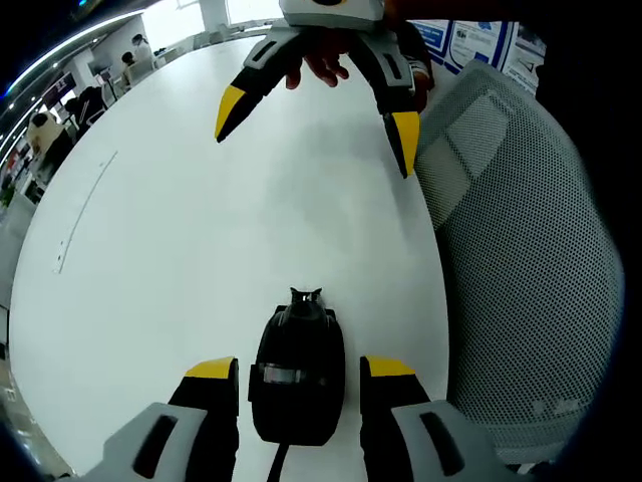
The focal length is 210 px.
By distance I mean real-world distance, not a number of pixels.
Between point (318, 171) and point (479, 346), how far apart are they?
0.869 feet

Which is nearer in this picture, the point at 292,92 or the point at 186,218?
the point at 186,218

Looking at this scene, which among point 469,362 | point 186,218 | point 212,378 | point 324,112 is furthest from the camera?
point 324,112

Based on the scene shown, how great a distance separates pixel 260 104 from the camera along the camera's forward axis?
31.4 cm

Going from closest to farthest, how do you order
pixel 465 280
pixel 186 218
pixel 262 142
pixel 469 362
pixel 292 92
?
pixel 469 362 → pixel 465 280 → pixel 186 218 → pixel 262 142 → pixel 292 92

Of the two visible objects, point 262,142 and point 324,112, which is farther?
point 324,112

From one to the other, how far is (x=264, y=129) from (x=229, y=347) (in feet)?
0.961

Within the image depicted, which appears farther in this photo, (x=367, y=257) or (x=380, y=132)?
(x=380, y=132)

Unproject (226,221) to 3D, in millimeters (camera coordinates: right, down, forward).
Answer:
(-88, -34, 210)

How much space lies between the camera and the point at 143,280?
18.3 cm

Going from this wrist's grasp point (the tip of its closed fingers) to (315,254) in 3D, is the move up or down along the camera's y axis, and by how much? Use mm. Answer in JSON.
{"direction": "up", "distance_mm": 58}

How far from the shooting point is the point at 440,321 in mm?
169

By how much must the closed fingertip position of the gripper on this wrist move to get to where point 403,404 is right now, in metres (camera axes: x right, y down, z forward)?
(0.032, -0.002, -0.056)

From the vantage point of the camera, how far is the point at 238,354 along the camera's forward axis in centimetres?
15.9

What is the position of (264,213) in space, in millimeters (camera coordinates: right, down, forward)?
(-47, -42, 214)

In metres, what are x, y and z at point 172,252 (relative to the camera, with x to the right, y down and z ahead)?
(-0.150, -0.001, 0.196)

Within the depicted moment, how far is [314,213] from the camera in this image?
21.4 cm

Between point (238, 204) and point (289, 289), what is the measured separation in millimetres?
110

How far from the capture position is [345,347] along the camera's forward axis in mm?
162

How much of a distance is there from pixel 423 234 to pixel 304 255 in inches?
5.12

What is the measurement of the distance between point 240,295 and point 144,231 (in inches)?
6.37

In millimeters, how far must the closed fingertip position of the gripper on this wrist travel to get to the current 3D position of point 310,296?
60

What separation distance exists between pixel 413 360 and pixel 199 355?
0.192 metres

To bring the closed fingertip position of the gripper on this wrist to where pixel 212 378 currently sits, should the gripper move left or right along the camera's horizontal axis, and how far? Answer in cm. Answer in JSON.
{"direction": "left", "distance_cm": 4.6}

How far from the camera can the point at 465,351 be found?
0.161 meters

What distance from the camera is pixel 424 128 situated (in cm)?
25.0

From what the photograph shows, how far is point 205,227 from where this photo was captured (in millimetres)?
208
